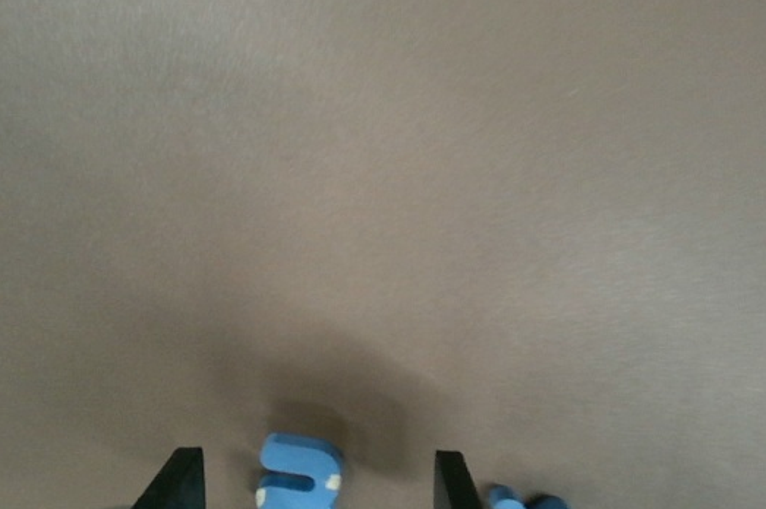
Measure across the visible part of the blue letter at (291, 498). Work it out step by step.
Actual size: about 2.4 cm
Edge pixels: (255, 493), (336, 505)
Size in the image = sqrt((336 - 255)^2 + (505 - 493)^2) = 82 px
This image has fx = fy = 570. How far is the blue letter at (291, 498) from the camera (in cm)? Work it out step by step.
Depth = focal length * actual size / size in the image = 570 * 2.4 / 82 = 16.7 cm
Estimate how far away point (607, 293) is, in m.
0.162
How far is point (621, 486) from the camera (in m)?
0.168
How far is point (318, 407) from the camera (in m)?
0.168
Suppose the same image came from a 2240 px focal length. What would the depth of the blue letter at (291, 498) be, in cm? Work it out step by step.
Depth = focal length * actual size / size in the image = 2240 * 2.4 / 82 = 65.6 cm
